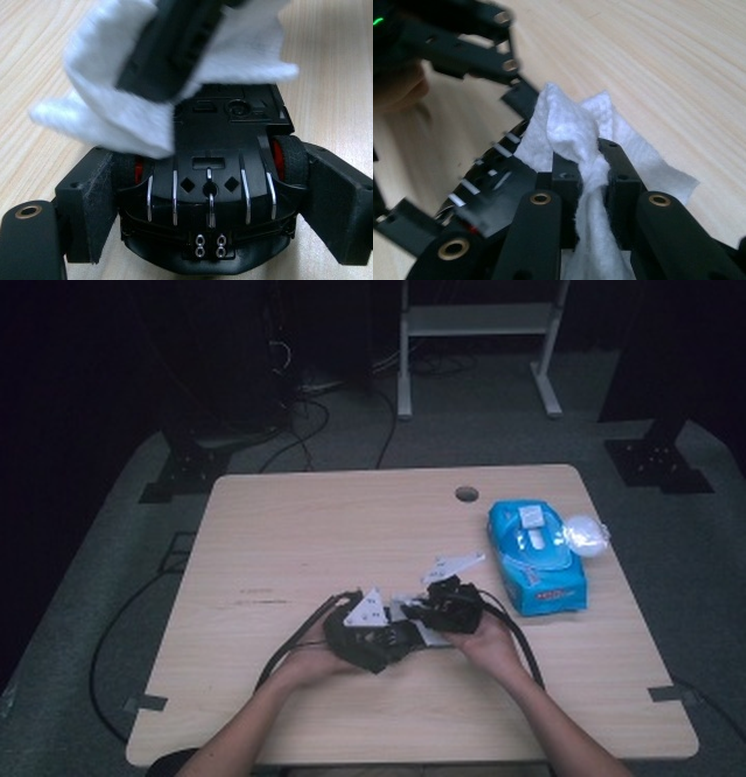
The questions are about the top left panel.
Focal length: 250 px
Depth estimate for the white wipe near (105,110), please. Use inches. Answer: around 2.9 inches
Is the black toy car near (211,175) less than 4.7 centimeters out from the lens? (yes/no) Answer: no
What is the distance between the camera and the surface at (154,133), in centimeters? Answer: around 8.3 centimeters
